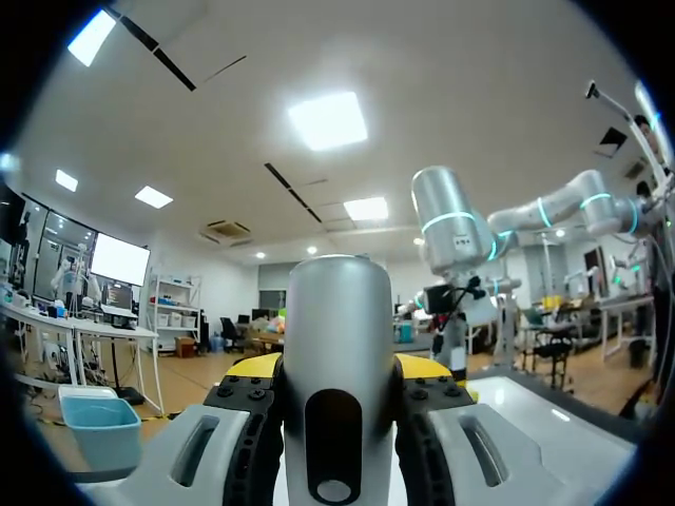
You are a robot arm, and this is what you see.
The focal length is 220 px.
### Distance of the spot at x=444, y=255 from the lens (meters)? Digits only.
0.31

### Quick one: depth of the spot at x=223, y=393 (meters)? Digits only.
0.06

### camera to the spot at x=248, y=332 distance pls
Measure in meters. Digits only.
4.65

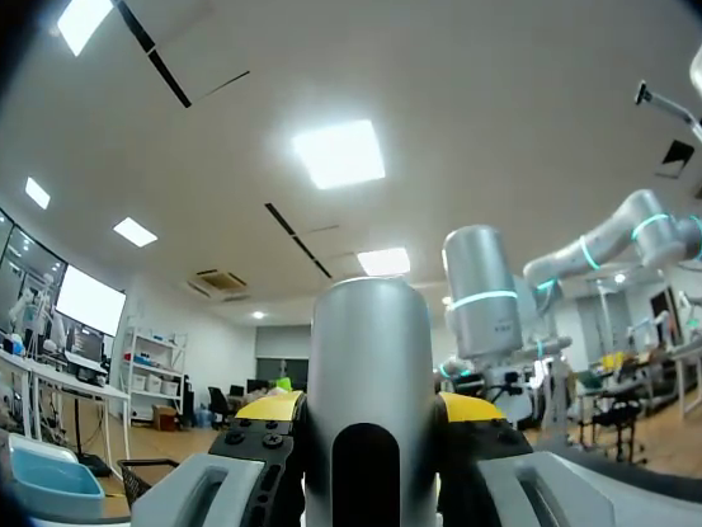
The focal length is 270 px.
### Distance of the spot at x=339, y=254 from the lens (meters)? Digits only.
3.39

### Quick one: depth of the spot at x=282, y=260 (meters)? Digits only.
3.52

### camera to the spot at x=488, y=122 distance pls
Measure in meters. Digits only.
1.64

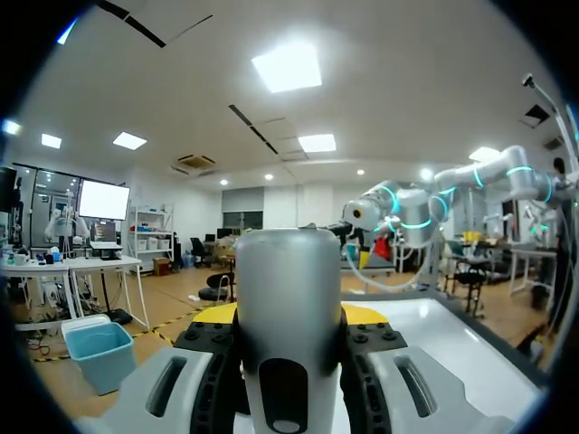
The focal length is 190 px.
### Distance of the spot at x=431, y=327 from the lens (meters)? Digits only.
0.36

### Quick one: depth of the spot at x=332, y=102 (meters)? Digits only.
2.06

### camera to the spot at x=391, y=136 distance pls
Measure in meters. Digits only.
2.70

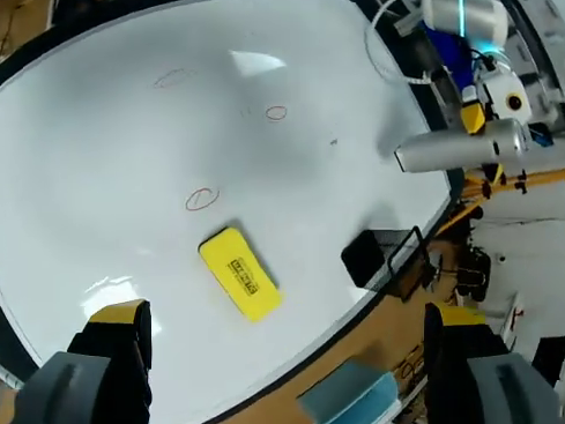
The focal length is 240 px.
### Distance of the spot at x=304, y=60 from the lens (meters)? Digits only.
0.35

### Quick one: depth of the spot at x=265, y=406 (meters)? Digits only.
1.07

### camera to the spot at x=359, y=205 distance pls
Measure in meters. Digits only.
0.37

